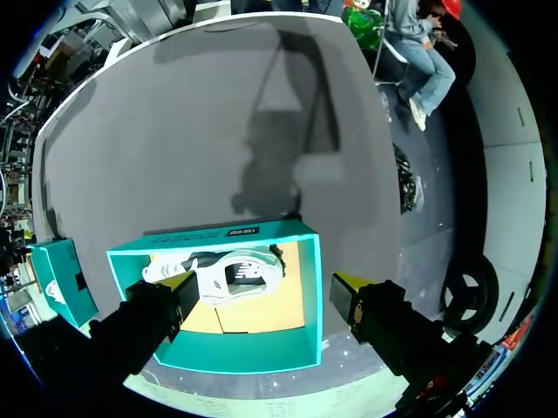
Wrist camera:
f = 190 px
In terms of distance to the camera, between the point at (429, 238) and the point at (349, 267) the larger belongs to the point at (429, 238).
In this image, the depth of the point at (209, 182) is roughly 0.367 meters.
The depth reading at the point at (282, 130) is 0.366 meters.
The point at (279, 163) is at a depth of 0.372 meters.
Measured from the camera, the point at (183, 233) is 0.346 meters away.
